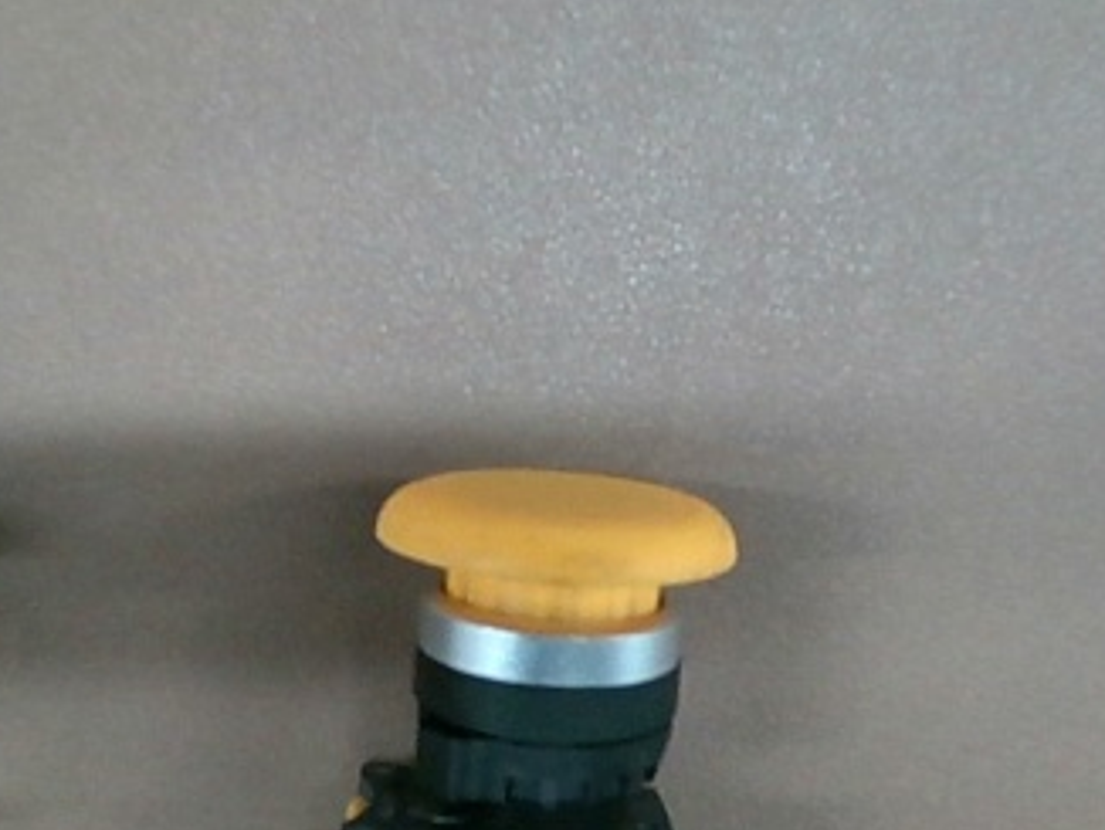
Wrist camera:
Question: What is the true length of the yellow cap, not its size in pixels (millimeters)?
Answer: 39

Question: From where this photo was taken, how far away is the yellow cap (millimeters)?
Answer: 140

